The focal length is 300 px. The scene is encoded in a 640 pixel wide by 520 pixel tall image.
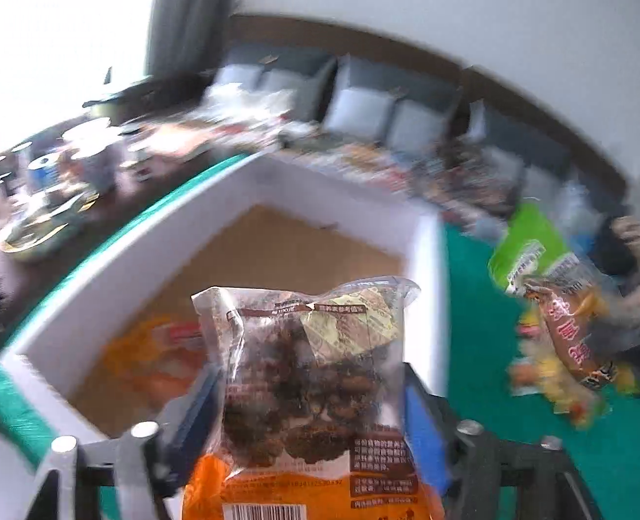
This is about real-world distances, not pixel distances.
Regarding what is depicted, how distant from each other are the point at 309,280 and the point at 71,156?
0.687 metres

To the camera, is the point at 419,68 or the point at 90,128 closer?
the point at 90,128

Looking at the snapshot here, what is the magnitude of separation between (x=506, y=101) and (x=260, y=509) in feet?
5.766

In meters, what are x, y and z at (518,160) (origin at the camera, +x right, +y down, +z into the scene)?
(0.974, -0.514, 1.198)

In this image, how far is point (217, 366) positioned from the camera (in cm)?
9.7

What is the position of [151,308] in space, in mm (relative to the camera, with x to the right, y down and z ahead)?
(-191, 52, 303)

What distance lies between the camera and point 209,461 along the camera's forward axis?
78 mm

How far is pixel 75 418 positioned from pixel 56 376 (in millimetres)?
100

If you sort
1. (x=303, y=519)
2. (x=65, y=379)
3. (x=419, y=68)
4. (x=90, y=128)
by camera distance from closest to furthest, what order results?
(x=303, y=519) < (x=65, y=379) < (x=90, y=128) < (x=419, y=68)

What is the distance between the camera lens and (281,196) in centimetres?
52.6

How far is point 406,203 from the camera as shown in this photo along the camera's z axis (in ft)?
1.540

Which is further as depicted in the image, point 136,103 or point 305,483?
point 136,103

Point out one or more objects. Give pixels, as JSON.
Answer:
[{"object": "white box", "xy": [424, 267]}]

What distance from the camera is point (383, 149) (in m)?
1.314

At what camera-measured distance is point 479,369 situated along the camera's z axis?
36.7 centimetres

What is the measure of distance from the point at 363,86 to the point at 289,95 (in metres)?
0.346

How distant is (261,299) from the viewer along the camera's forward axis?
0.350 ft

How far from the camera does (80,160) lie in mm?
511
